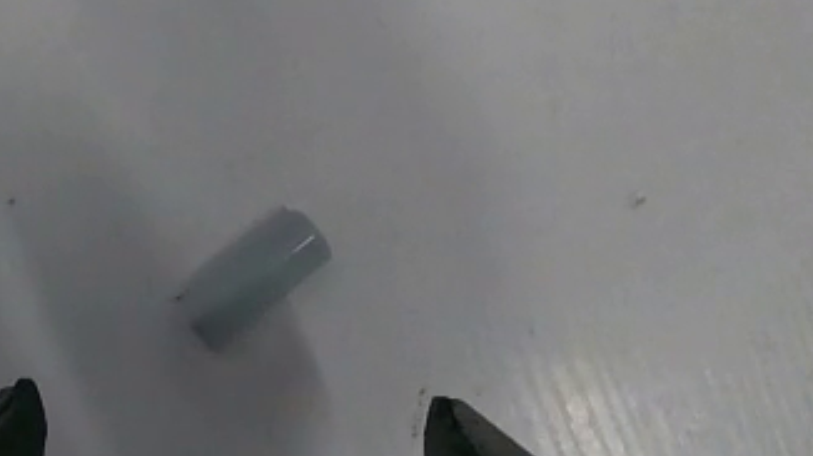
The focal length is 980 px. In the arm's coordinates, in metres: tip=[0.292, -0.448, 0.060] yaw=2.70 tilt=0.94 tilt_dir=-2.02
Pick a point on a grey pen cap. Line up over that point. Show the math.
Grey pen cap: at (253, 277)
Spot straight below the gripper: (242, 404)
Gap right in the image ≈ 0.002 m
Gap up in the image ≈ 0.025 m
Image right, in the arm's axes = (cos(yaw), sin(yaw)) = (cos(2.70), sin(2.70)) = (-0.904, 0.427)
Image up, in the arm's axes = (-sin(yaw), cos(yaw)) = (-0.427, -0.904)
Move = gap right × image right + gap up × image up = 0.002 × (-0.904, 0.427) + 0.025 × (-0.427, -0.904) = (-0.012, -0.022) m
Goal = tip + move = (0.292, -0.448) + (-0.012, -0.022) = (0.280, -0.470) m
Distance to move = √((-0.012)² + (-0.022)²) = 0.025 m
Already lined up (within 0.02 m)? 0.025 ≥ 0.02, so no
